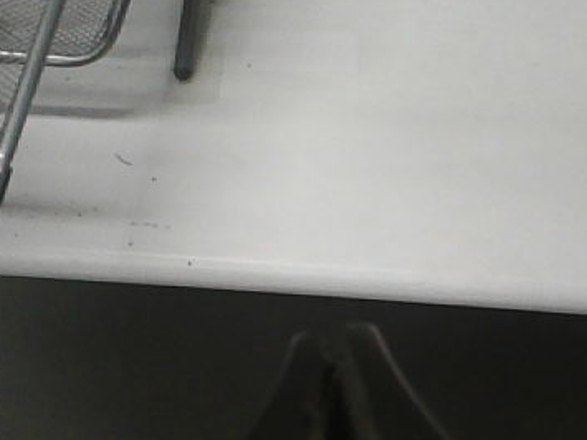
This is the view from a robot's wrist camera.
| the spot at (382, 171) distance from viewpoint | 420 millimeters. |
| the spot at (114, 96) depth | 453 millimeters. |
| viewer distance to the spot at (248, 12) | 474 millimeters. |
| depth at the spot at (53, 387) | 1070 millimeters. |
